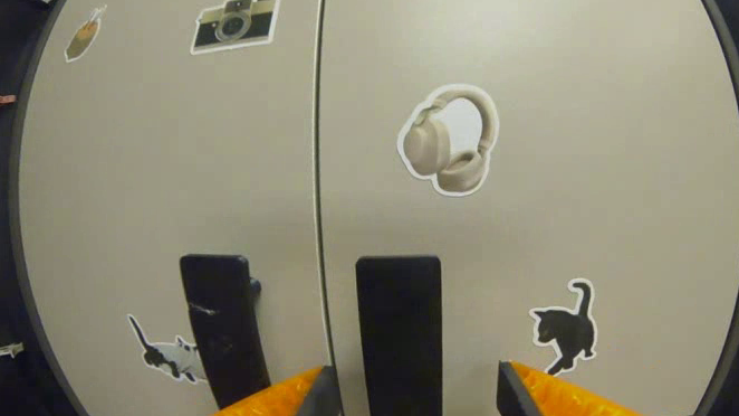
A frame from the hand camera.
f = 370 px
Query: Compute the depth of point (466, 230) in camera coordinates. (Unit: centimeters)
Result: 14.6 centimeters.
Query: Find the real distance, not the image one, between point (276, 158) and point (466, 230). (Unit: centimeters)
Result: 9.1 centimeters.
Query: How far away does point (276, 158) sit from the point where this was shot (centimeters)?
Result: 15.6 centimeters.
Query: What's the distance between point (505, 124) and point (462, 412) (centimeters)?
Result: 15.8 centimeters.
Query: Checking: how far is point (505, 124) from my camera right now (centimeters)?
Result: 14.2 centimeters.
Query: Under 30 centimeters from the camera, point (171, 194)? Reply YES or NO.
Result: YES.
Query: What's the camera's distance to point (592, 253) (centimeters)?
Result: 13.9 centimeters.
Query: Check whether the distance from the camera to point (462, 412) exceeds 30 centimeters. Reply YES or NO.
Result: NO.
